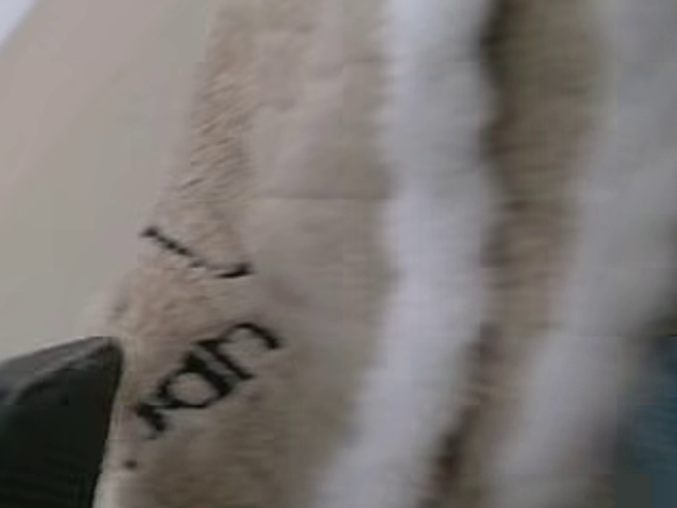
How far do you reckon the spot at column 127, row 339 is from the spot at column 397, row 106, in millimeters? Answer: 45 millimeters
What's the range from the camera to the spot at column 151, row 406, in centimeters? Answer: 10 centimeters
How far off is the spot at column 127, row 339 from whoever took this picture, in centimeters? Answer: 11 centimeters
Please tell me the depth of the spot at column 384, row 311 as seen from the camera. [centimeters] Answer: 9 centimeters
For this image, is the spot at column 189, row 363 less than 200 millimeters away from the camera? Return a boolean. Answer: true
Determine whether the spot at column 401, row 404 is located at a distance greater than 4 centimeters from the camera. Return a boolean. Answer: true
